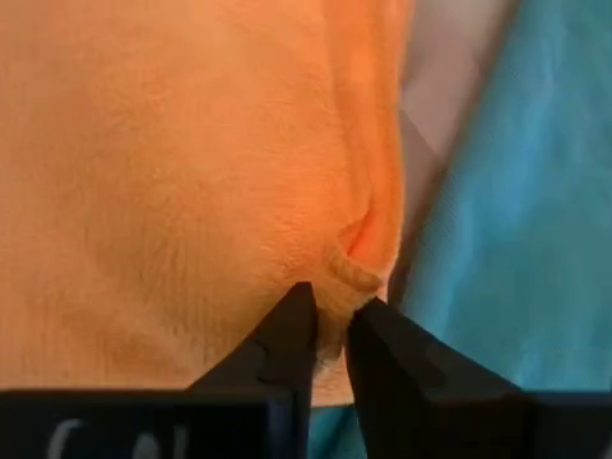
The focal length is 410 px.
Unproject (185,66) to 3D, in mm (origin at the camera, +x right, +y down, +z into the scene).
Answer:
(-35, -47, 118)

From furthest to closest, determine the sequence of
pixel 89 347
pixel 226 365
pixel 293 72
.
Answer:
pixel 293 72 > pixel 89 347 > pixel 226 365

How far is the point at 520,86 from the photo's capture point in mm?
179

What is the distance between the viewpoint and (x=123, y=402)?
0.034 metres

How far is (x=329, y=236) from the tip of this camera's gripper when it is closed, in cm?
2.4

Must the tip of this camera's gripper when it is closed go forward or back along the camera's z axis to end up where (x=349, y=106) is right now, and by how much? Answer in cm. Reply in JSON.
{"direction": "forward", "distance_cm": 2.9}

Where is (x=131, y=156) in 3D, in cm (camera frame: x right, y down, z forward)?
(-4.7, -2.0, 11.0)

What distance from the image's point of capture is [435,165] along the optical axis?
168 mm

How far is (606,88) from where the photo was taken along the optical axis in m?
0.207

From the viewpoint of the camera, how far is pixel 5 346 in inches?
3.79

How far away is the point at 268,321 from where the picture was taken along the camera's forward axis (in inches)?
2.99

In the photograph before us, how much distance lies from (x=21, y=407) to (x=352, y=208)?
10.8 centimetres

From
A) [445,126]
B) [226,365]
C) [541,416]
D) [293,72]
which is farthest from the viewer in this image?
[445,126]

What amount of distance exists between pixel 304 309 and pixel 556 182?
0.514 feet

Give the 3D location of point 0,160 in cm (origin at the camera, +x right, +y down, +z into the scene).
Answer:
(-7.5, -1.7, 9.9)

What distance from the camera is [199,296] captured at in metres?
0.113

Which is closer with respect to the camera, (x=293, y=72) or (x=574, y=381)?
(x=293, y=72)

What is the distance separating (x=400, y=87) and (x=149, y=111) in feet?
0.317

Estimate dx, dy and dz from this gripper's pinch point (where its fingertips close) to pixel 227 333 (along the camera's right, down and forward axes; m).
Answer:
(-0.030, 0.010, 0.005)

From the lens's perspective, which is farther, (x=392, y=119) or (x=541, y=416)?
(x=392, y=119)

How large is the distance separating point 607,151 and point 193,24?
198 millimetres

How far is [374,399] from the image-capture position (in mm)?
83

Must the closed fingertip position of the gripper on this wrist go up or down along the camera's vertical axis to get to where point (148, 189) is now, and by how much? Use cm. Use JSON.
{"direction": "up", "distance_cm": 3.0}

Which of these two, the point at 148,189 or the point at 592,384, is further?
the point at 592,384

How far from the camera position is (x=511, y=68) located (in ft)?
0.589

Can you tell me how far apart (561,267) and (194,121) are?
0.536 ft

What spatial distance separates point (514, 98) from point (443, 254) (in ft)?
0.256
